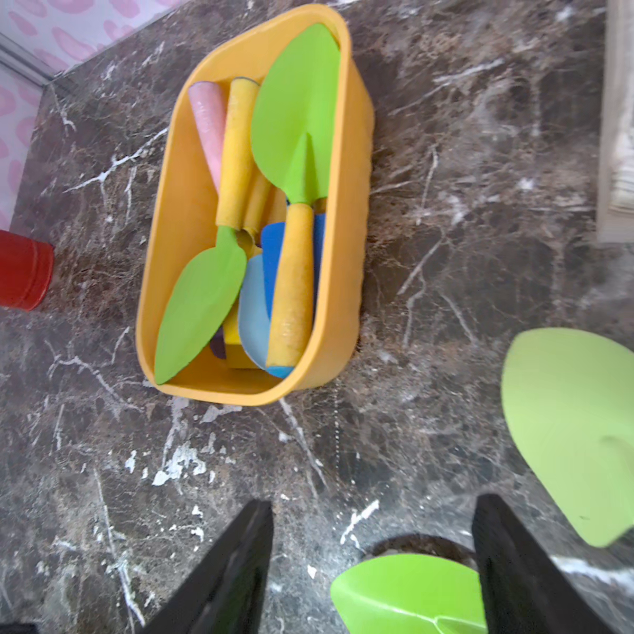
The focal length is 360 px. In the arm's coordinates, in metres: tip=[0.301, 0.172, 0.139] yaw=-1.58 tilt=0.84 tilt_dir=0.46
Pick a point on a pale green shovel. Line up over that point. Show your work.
Pale green shovel: pixel (604, 434)
Going straight down, the gripper lands at: (467, 466)
Error right in the image ≈ 0.069 m
Error up in the image ≈ 0.018 m
Image right, in the arm's axes = (cos(yaw), sin(yaw)) = (cos(-1.58), sin(-1.58)) = (-0.009, -1.000)
Image up, in the arm's axes = (-sin(yaw), cos(yaw)) = (1.000, -0.009)
Move = error right × image right + error up × image up = 0.069 × (-0.009, -1.000) + 0.018 × (1.000, -0.009) = (0.017, -0.069) m
Target = tip + move = (0.301, 0.172) + (0.017, -0.069) = (0.318, 0.103) m
Distance to move = √(0.017² + (-0.069)²) = 0.071 m
Lined up before the move (within 0.02 m)? 0.071 ≥ 0.02, so no
